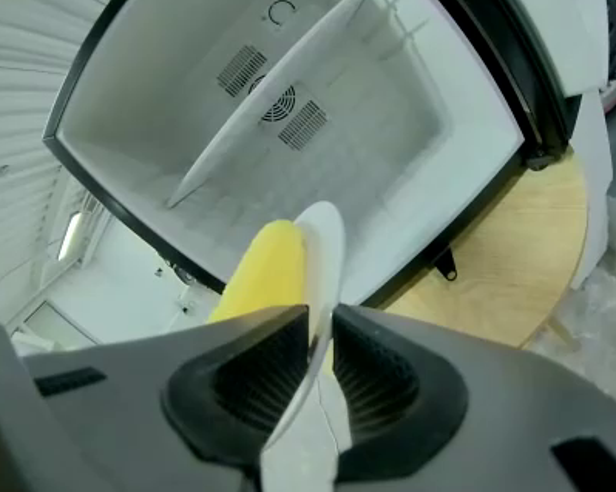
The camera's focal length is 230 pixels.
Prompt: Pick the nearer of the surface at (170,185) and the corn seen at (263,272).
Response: corn seen at (263,272)

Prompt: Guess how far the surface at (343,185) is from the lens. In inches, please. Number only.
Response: 16.9

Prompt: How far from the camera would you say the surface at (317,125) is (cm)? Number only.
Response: 37.3

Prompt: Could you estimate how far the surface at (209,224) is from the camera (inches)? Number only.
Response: 11.9

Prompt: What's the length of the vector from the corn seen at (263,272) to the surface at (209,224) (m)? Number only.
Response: 0.194

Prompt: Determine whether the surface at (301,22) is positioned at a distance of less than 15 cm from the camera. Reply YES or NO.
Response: NO

